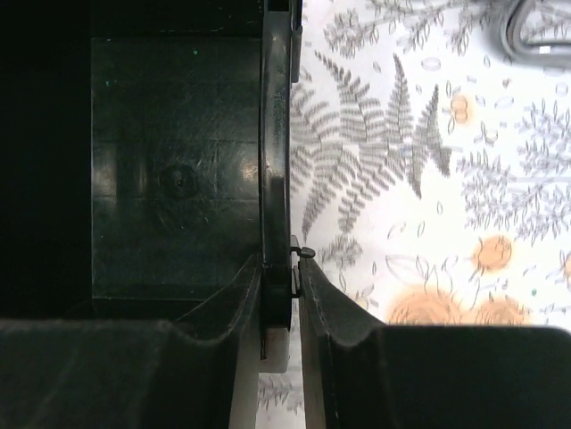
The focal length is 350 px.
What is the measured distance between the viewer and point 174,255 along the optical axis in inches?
7.50

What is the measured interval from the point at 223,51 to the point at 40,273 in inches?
5.48

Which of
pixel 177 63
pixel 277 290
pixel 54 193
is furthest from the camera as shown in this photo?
pixel 177 63

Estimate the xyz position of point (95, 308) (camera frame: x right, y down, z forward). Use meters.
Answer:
(-0.099, 0.047, 0.182)

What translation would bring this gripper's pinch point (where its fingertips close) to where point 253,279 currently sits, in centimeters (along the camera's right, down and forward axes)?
(-0.9, 0.0, -3.8)

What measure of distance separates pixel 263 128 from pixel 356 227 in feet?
0.321

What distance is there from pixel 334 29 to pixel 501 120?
104mm

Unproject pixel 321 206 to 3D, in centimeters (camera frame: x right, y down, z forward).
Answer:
(2.0, -0.6, 19.2)

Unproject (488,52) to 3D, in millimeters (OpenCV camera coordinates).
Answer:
(110, -90, 188)

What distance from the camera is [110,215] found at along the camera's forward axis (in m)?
0.189

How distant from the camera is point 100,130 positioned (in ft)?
0.613

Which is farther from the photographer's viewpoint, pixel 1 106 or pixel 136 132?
pixel 136 132

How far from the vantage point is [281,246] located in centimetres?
11.5

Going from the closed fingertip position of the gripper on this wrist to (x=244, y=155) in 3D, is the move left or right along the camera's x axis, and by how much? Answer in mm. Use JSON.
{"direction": "left", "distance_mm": 21}

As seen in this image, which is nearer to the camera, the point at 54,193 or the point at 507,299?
the point at 54,193

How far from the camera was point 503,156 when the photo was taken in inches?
7.48

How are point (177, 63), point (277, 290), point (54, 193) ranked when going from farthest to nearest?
point (177, 63) > point (54, 193) > point (277, 290)

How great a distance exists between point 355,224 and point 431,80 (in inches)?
3.48

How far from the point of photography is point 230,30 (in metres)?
0.181

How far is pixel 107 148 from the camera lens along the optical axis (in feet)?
0.614

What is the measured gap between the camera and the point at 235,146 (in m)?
0.188

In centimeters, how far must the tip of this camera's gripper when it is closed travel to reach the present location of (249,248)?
4.5

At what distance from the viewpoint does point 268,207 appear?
114 mm

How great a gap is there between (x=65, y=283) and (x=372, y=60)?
195 millimetres

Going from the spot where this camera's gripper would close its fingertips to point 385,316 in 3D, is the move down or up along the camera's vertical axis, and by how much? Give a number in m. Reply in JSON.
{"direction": "down", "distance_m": 0.035}

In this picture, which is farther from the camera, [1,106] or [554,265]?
[554,265]

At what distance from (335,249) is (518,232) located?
0.334 feet
